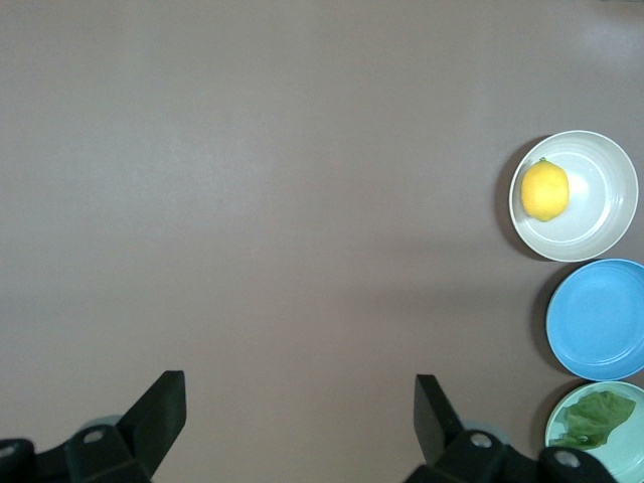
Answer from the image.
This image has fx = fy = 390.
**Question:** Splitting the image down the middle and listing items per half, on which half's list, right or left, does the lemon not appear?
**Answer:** left

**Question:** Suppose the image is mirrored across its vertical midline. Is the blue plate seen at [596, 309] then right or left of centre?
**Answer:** left

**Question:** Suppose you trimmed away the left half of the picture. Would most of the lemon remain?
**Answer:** yes

